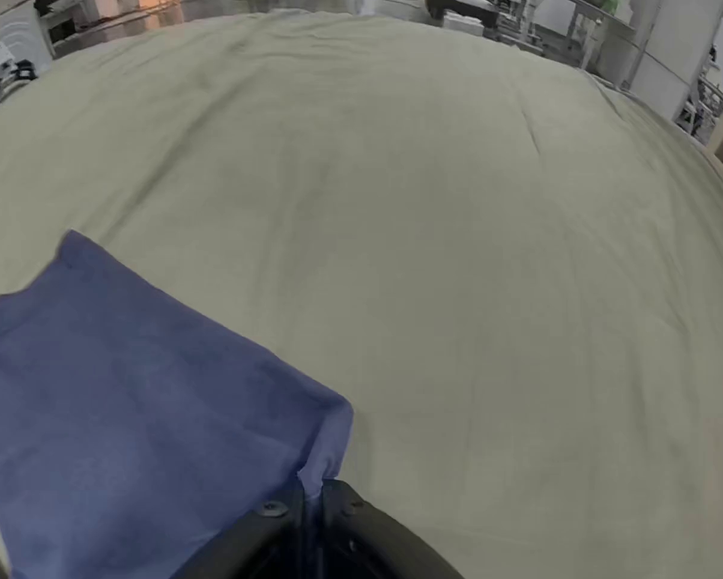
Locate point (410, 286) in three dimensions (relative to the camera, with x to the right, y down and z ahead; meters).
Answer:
(0.022, -0.001, 0.153)

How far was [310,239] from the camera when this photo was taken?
0.538ft

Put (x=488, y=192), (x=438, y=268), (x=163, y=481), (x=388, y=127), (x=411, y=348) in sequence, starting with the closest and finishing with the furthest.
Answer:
(x=163, y=481) → (x=411, y=348) → (x=438, y=268) → (x=488, y=192) → (x=388, y=127)

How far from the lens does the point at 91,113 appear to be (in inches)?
10.39

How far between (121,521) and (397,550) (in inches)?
4.09

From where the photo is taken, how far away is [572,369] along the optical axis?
138mm

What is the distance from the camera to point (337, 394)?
0.12m

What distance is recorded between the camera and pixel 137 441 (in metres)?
0.10

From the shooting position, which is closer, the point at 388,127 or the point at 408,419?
the point at 408,419

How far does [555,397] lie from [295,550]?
0.394ft

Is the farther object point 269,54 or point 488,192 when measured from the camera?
point 269,54

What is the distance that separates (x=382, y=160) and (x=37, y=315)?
220 millimetres

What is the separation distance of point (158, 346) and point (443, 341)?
119mm

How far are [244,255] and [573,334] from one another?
6.46 inches

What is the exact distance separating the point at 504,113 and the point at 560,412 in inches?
10.71

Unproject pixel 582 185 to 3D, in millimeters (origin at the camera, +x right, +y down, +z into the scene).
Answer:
(174, -86, 229)

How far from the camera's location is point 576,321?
0.503 feet

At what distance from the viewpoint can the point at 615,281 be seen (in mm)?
174

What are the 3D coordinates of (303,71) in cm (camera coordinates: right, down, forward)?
(-5.1, -22.2, 30.0)

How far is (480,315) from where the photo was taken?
0.15 metres

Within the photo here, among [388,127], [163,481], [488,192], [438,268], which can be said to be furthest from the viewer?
[388,127]

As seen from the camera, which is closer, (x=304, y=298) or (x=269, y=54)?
(x=304, y=298)

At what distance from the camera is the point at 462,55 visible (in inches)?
15.45
